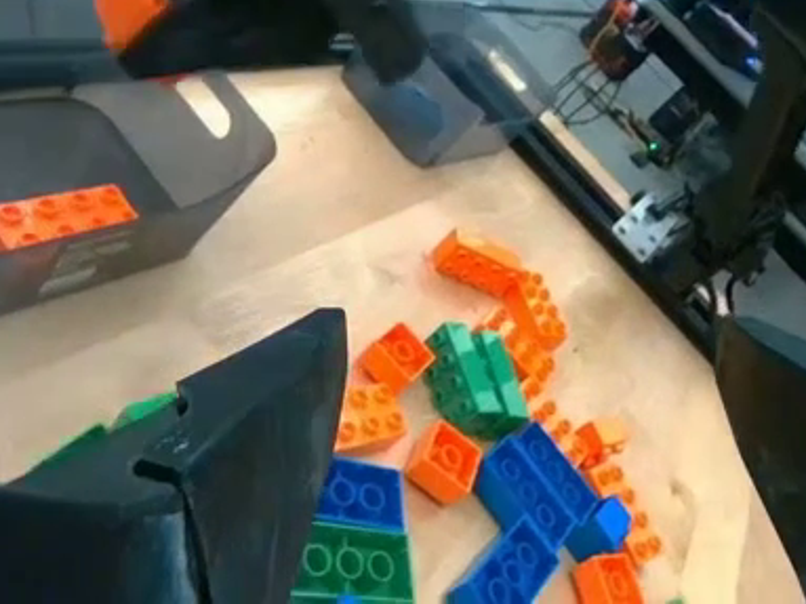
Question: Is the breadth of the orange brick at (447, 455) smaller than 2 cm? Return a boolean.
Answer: False

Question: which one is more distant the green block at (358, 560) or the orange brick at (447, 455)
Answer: orange brick

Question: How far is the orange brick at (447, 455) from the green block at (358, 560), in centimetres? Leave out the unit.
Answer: 9.1

